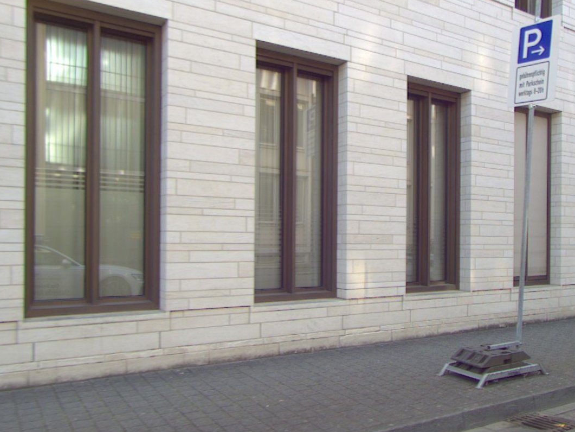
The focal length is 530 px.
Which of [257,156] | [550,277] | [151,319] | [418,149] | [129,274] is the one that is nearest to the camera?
[151,319]

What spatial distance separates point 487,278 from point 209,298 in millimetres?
4773

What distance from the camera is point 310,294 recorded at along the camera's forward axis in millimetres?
6957

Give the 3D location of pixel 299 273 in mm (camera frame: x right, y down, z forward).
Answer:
(180, 757, 7319)

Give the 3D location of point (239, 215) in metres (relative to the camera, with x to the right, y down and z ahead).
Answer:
(-0.55, 0.00, 6.22)

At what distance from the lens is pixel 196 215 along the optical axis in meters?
5.97

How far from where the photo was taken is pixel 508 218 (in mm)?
8687

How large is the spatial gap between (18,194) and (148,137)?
57.2 inches

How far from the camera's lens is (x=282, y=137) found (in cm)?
693

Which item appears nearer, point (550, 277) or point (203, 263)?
point (203, 263)

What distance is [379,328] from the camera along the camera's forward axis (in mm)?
7272

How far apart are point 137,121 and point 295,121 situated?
6.91 ft

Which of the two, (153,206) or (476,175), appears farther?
(476,175)

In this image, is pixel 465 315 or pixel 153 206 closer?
pixel 153 206

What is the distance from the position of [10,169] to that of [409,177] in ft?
18.1

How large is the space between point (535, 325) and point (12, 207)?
7428 millimetres

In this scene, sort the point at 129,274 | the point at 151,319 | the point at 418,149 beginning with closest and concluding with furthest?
1. the point at 151,319
2. the point at 129,274
3. the point at 418,149

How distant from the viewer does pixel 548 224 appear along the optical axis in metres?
9.56

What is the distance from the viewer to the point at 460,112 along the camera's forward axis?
27.6ft

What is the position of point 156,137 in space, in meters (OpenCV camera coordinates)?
(-1.42, -0.81, 5.91)

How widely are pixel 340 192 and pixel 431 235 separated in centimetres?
249

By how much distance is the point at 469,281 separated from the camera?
324 inches

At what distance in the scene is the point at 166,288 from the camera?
228 inches
